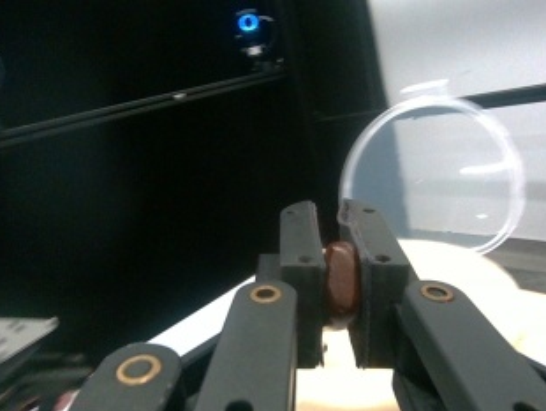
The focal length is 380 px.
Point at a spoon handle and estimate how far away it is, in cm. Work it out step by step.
Location: (340, 281)
Edges: (342, 240), (342, 316)
Span in the image = 316 - 240 = 76 px
Actual span ≈ 1.7 cm
Depth = focal length · actual span / span in the image = 380 · 1.7 / 76 = 8.5 cm
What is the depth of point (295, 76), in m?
1.53
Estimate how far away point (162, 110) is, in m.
1.24
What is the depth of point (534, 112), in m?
1.53
